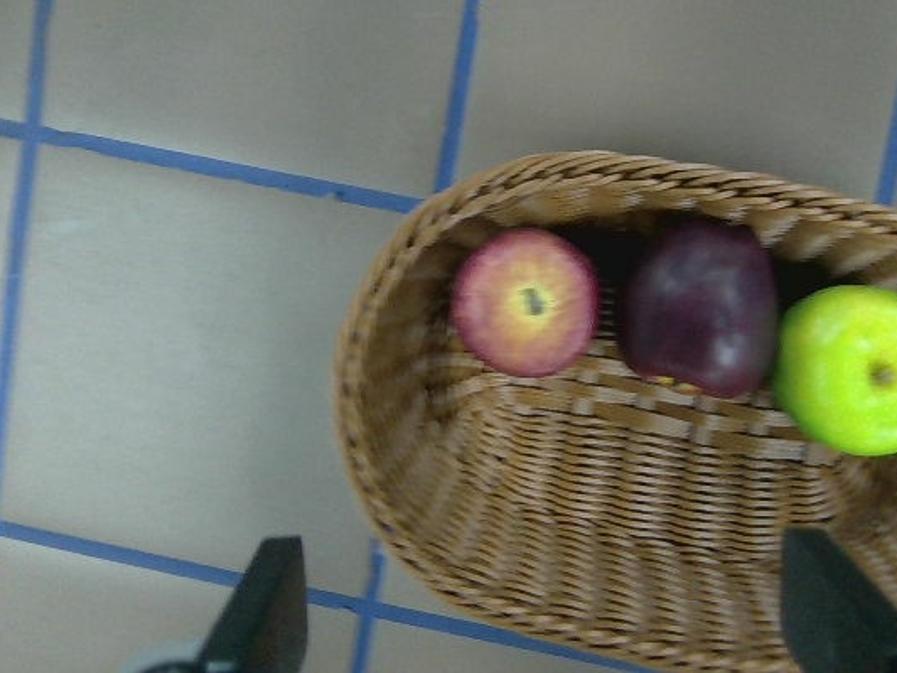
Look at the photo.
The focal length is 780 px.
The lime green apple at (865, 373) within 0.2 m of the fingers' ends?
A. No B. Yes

A. No

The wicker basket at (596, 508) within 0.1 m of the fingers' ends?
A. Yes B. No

B. No

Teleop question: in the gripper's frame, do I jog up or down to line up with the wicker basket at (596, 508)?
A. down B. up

A. down

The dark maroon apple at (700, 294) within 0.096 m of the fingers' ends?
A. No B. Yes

A. No

